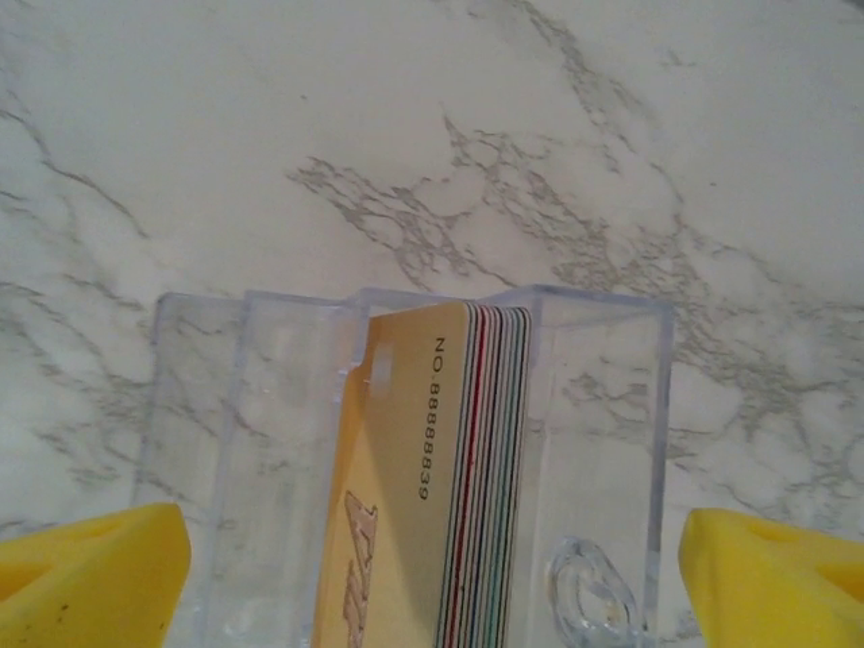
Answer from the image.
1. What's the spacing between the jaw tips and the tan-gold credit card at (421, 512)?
1.6 cm
